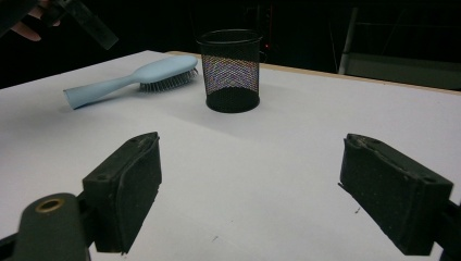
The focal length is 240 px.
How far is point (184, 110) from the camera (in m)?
0.35
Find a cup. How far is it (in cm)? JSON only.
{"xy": [231, 70], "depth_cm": 30.4}
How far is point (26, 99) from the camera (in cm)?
40.4
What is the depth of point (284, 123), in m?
0.31
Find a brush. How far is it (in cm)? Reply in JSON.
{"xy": [135, 74], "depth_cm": 39.9}
